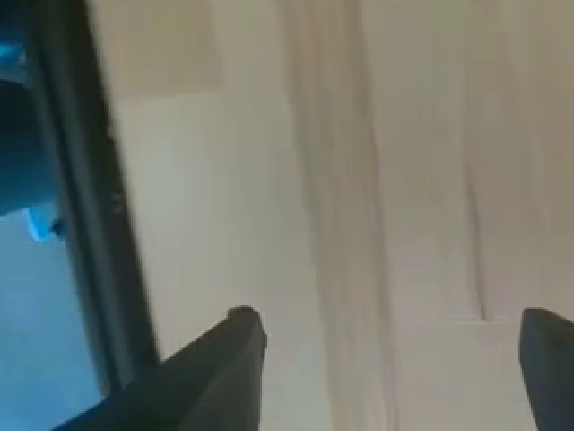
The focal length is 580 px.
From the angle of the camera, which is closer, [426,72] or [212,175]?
[426,72]

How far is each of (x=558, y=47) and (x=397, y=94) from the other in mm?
43

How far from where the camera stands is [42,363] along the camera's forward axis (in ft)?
4.373

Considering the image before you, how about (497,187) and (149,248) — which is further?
(149,248)

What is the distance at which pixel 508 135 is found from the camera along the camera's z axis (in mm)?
151

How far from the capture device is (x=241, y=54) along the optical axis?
0.600 ft

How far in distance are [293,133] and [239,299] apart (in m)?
0.062

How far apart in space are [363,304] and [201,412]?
120 mm

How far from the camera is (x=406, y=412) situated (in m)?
0.185

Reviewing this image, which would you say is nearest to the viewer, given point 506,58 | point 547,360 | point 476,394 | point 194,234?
point 547,360

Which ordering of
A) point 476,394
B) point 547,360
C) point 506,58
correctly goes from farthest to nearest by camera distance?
point 476,394, point 506,58, point 547,360

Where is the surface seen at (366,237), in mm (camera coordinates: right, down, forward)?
(25, 7, 177)

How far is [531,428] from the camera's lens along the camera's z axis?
6.54 inches

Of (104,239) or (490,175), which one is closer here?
(490,175)

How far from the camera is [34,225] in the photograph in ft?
4.028

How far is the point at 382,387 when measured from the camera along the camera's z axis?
18.7 cm

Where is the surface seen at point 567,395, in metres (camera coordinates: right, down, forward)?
(0.042, 0.027, 0.084)

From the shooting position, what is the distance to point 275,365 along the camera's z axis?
0.676ft

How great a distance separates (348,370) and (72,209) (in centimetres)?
11.8

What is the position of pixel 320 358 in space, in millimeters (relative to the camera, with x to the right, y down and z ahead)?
(11, 48, 196)

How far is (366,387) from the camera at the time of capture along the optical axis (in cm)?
19.0

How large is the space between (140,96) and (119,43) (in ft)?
0.060

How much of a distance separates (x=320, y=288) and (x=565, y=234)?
77 millimetres
